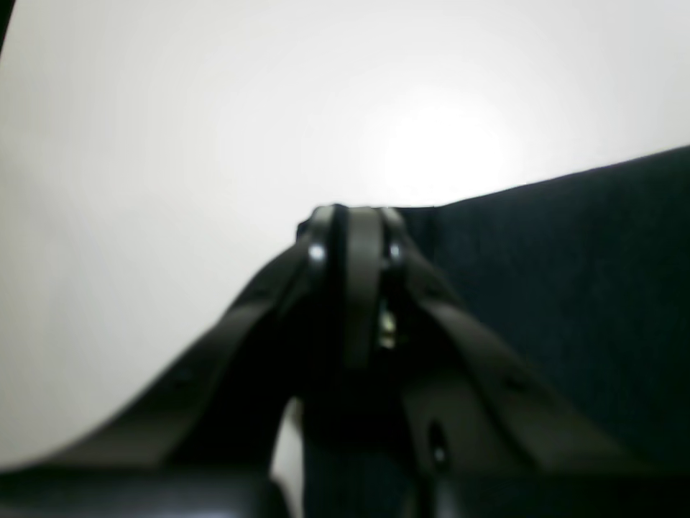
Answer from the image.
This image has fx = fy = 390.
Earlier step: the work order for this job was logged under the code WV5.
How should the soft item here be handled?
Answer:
Pinch it gently and avoid snagging it.
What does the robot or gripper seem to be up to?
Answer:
Probably grasping or arranging a piece of cloth.
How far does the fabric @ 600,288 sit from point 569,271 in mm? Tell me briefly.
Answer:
Best guess: 10 mm.
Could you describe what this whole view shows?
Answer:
A dark gripper reaches in from the bottom of the view, out of focus, with its tips close together at a piece of dark cloth. The cloth spreads toward the right over a plain, pale surface. A bright patch of light shows on that surface, and the top left corner is black.
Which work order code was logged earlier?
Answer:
WV5
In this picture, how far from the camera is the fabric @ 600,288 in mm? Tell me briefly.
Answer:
Maybe 125 mm.
